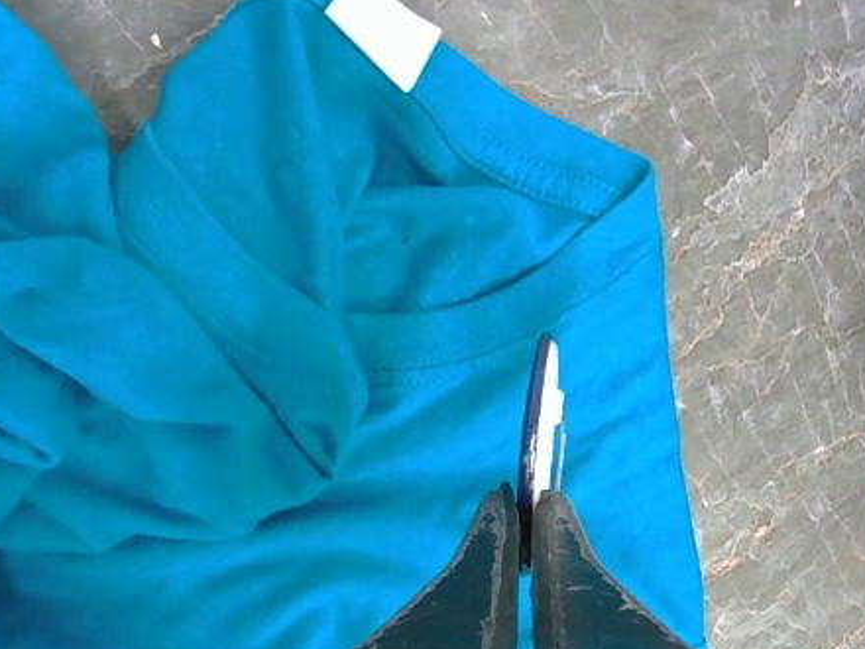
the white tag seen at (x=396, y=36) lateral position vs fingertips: Left by 32 millimetres
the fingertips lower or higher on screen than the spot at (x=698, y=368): Lower
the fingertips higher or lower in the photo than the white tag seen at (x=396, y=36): Lower
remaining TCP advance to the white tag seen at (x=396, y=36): 119 millimetres
